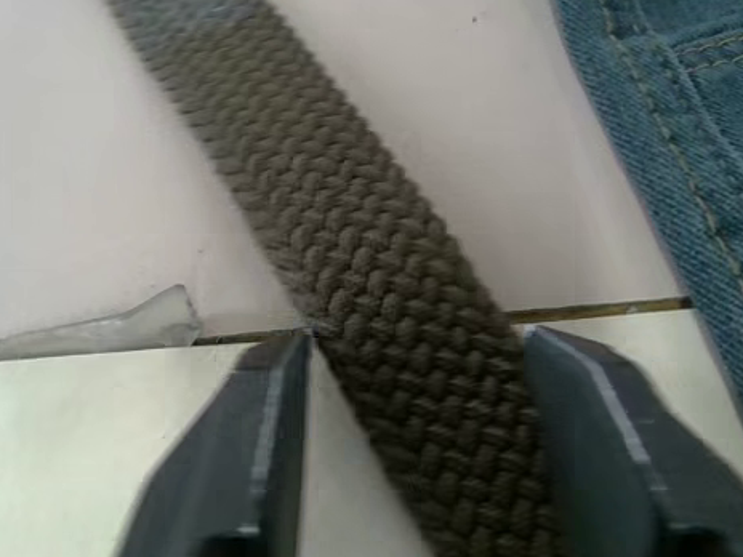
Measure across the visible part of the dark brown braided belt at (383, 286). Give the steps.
Real span ≈ 2.7 cm
Edge pixels: (315, 327), (457, 243)
Span in pixels = √((457 − 315)² + (327 − 243)²) = 165 px
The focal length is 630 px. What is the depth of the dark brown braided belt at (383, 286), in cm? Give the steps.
Depth = focal length × real span / span in pixels = 630 × 2.7 / 165 = 10.3 cm
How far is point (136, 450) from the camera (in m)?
0.108
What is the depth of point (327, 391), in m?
0.100
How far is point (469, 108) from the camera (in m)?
0.135
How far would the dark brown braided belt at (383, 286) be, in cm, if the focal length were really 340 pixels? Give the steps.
Depth = focal length × real span / span in pixels = 340 × 2.7 / 165 = 5.6 cm
